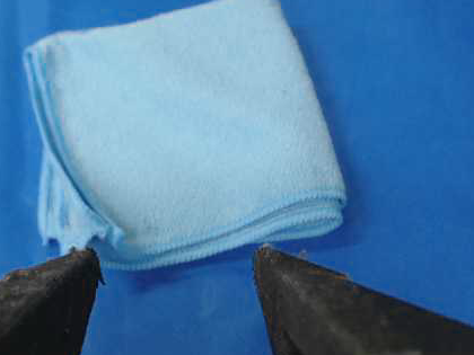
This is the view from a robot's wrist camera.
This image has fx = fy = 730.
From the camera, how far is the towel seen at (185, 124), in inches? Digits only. 14.9
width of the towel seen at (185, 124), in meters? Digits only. 0.147
